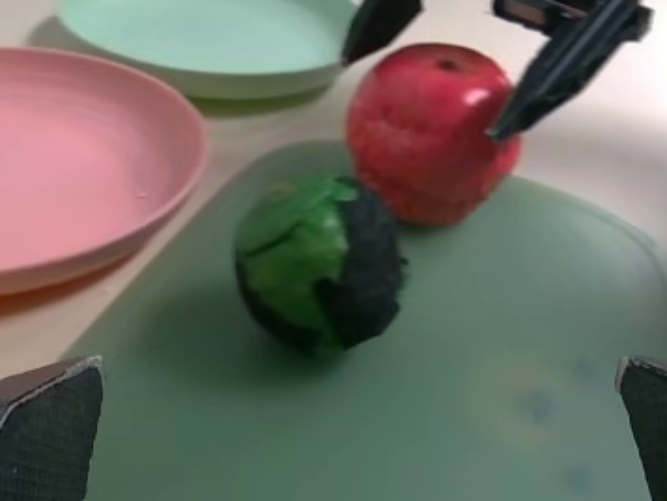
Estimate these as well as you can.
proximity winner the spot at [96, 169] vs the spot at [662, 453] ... The spot at [662, 453]
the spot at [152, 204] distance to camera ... 31.8 centimeters
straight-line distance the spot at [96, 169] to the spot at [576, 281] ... 21.9 centimeters
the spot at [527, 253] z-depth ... 33.1 centimeters
